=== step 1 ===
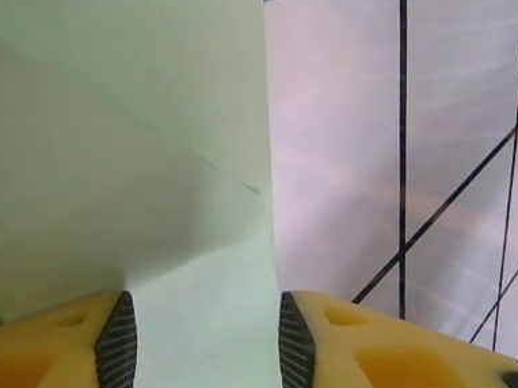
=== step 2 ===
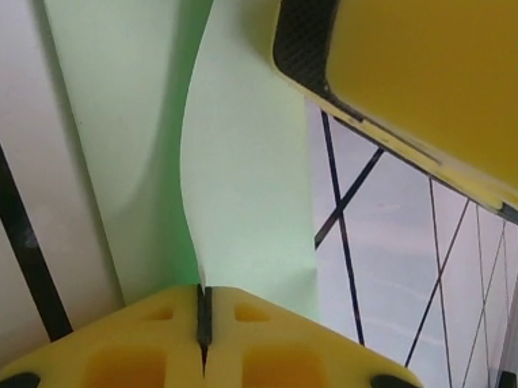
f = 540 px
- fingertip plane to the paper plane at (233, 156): 26 millimeters
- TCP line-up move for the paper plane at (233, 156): right 6 millimeters, up 16 millimeters
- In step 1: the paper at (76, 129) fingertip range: 40 millimeters
